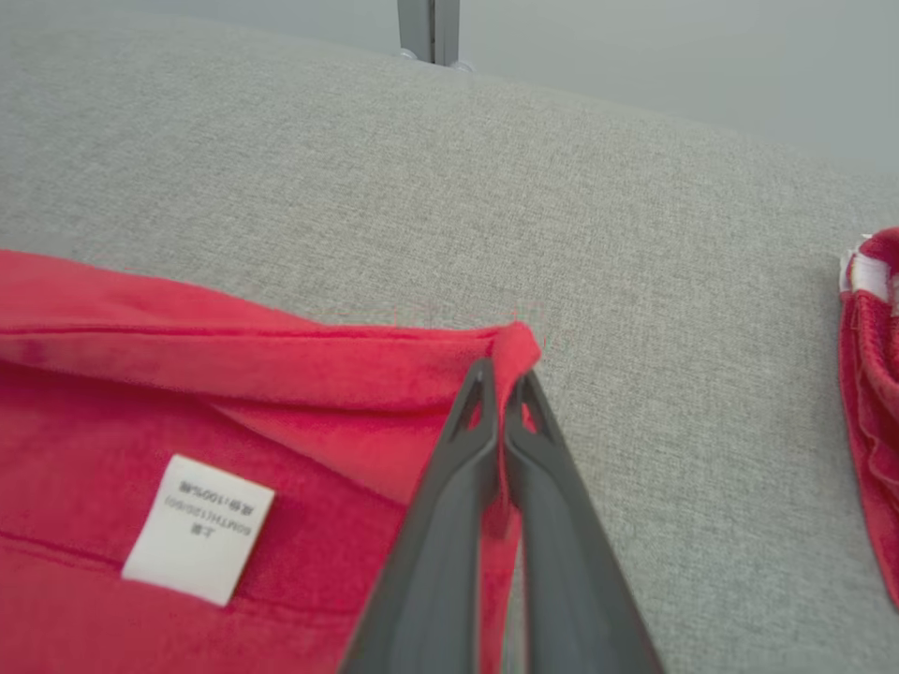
how wide the label located at x=195, y=544 is in m?
0.026
I want to know how far the label located at x=195, y=544 is from the camera. Measure in m.
0.112
